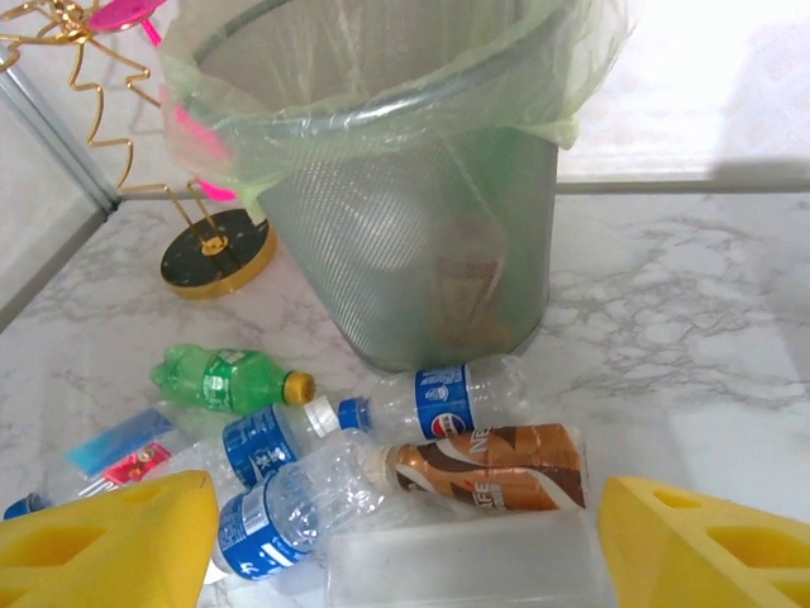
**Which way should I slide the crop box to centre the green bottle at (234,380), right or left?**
Left

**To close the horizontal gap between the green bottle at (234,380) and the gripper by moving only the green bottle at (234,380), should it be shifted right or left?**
Right

